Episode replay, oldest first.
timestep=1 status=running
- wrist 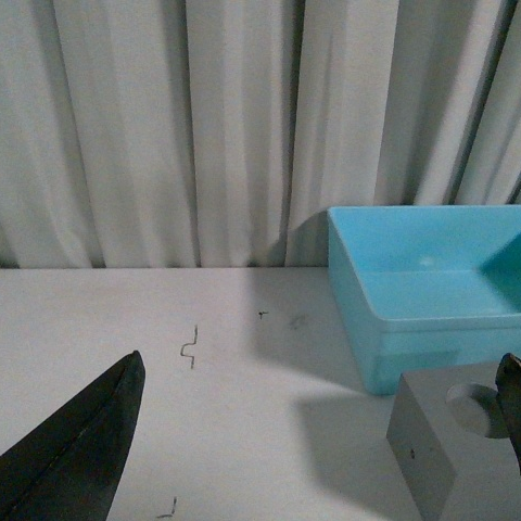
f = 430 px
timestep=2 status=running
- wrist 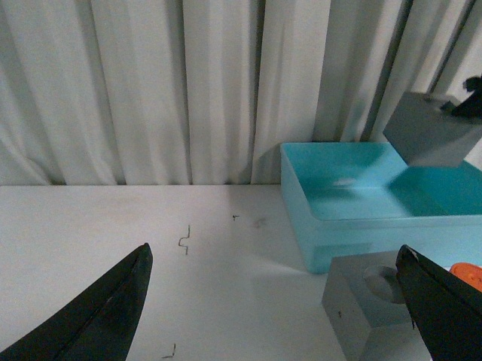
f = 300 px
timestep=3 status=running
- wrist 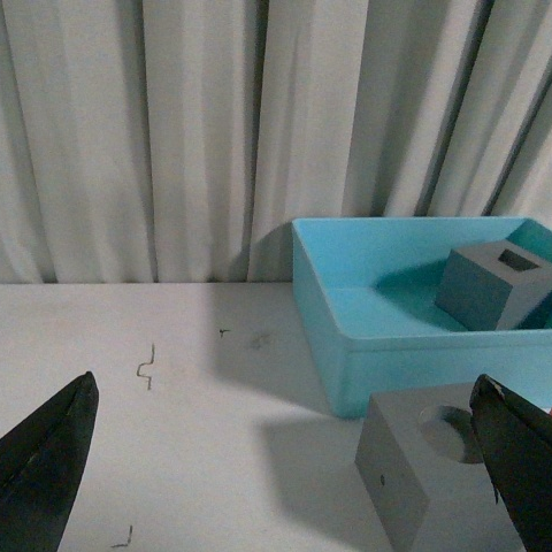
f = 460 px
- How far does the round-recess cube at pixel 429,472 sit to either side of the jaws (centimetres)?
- 11.5 cm to the right
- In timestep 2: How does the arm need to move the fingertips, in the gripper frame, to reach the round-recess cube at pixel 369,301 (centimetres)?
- 11.8 cm to the right, 17.7 cm down, 11.9 cm forward
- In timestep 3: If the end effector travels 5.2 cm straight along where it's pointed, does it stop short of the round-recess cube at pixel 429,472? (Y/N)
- Y
